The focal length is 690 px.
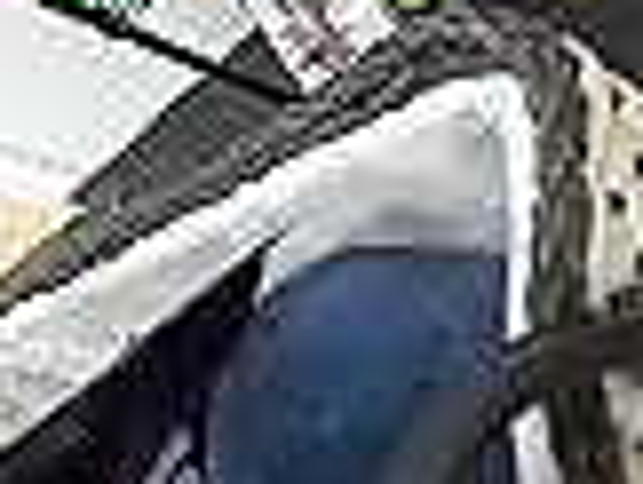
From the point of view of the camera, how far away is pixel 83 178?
1940 millimetres

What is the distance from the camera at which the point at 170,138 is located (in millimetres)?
1790

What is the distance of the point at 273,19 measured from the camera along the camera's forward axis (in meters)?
1.040

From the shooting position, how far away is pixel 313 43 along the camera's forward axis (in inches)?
40.72

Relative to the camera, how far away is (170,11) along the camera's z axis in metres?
1.409

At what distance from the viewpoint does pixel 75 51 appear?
147.1cm

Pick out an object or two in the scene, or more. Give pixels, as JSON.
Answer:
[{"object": "blue cloth", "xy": [353, 400]}]

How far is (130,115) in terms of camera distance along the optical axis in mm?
1706
